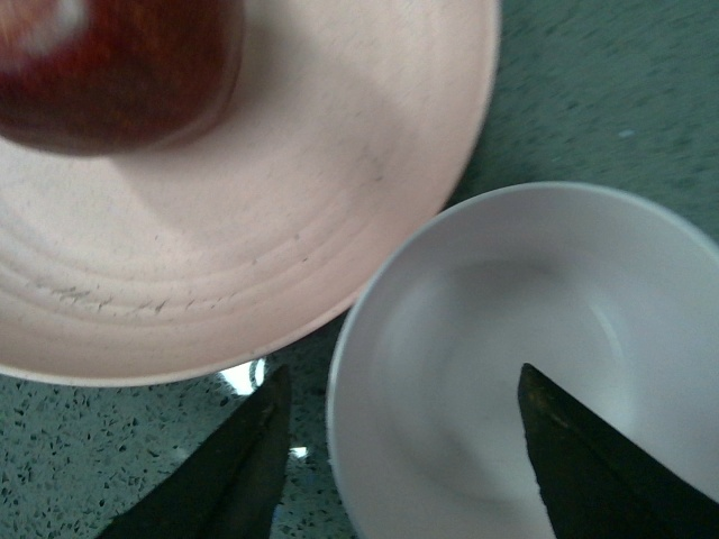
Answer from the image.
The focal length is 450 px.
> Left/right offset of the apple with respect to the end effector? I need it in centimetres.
Left 6.3 centimeters.
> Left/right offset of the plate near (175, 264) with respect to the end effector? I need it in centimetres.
Left 7.1 centimeters.
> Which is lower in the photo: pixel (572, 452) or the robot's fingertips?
Pixel (572, 452).
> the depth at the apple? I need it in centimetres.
Roughly 9.5 centimeters.
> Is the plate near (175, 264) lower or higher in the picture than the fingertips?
Higher.
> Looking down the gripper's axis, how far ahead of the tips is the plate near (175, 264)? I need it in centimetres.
Roughly 5.8 centimeters.
